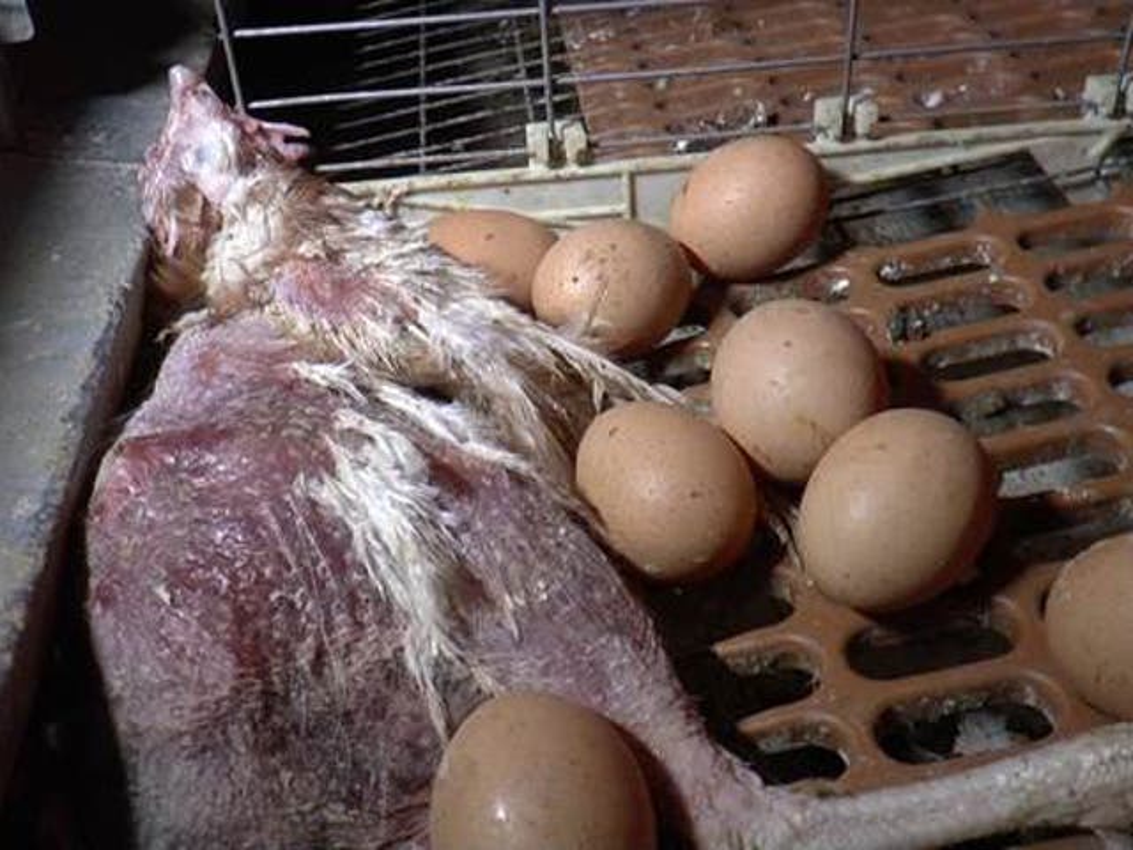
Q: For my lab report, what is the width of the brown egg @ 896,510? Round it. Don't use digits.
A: Five centimetres.
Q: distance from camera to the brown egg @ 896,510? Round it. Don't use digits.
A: Fifty-two centimetres.
